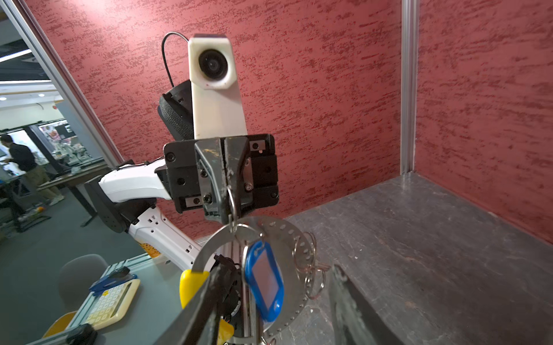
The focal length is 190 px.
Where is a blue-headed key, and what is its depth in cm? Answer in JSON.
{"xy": [265, 287], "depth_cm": 9.7}
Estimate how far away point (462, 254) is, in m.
0.475
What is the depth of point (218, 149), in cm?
14.9
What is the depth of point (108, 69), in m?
0.545
